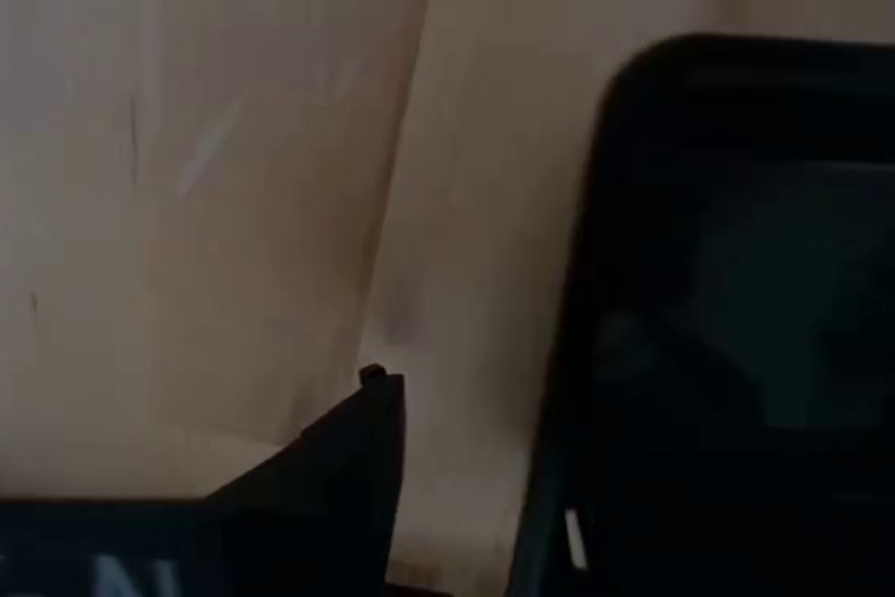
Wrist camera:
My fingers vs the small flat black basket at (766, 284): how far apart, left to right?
Should be 54 mm right.
